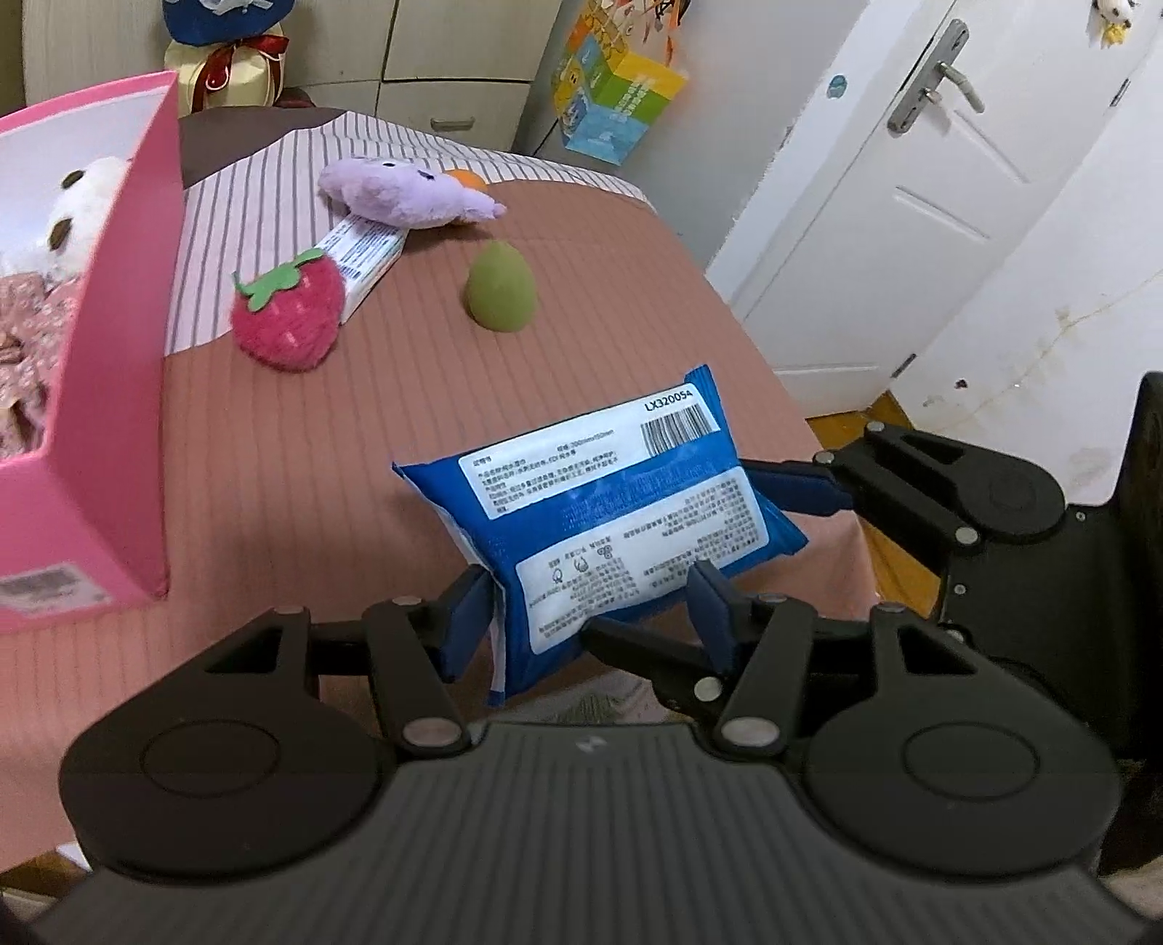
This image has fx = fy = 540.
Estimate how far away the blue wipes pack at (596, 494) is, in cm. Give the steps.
Actual size ≈ 7.0 cm
Edges: (566, 421), (646, 615)
Size in pixels = √((646 - 566)² + (615 - 421)²) = 210 px
Depth = focal length · actual size / size in pixels = 540 · 7.0 / 210 = 18.0 cm
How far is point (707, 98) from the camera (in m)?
0.670
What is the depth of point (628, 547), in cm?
17.2
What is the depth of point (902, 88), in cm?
54.5
